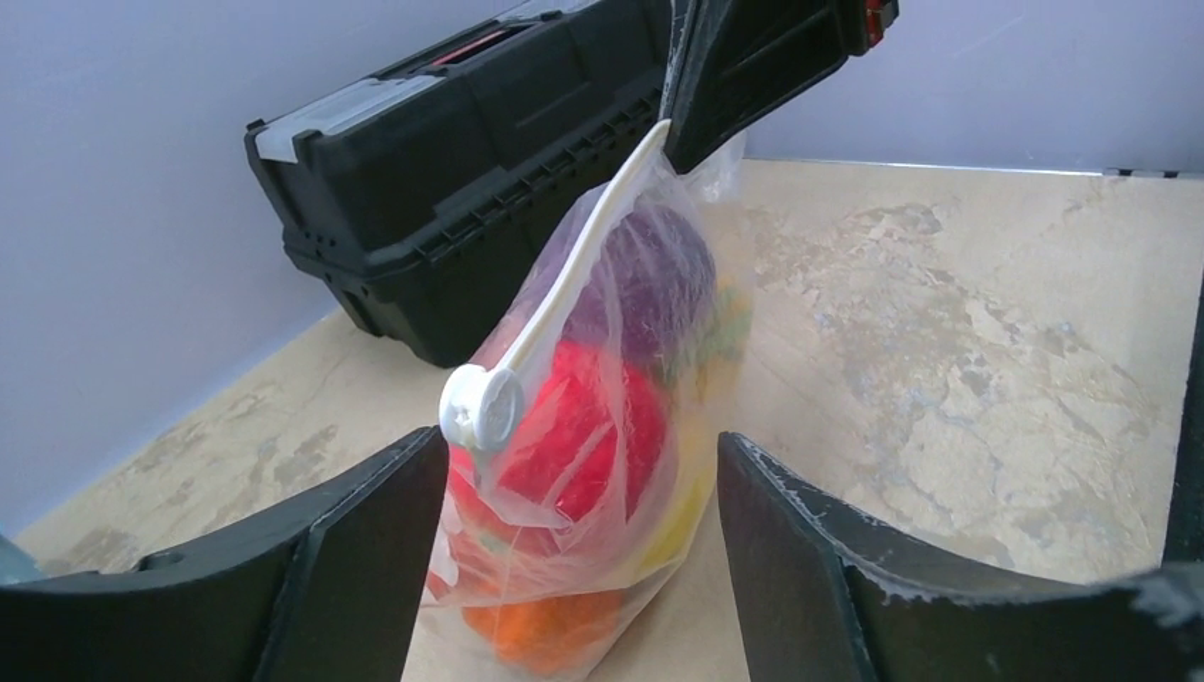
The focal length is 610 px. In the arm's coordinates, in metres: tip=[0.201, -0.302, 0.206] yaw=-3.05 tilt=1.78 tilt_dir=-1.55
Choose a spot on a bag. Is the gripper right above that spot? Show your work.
Bag: at (587, 401)
Spot straight below the gripper: (579, 445)
Gap right in the image ≈ -0.004 m
Gap up in the image ≈ 0.034 m
Image right, in the arm's axes = (cos(yaw), sin(yaw)) = (cos(-3.05), sin(-3.05)) = (-0.996, -0.091)
Image up, in the arm's axes = (-sin(yaw), cos(yaw)) = (0.091, -0.996)
Move = gap right × image right + gap up × image up = -0.004 × (-0.996, -0.091) + 0.034 × (0.091, -0.996) = (0.007, -0.034) m
Target = tip + move = (0.201, -0.302) + (0.007, -0.034) = (0.208, -0.336) m
Distance to move = √(0.007² + (-0.034)²) = 0.035 m
Lined up (within 0.02 m)? 0.035 ≥ 0.02, so no
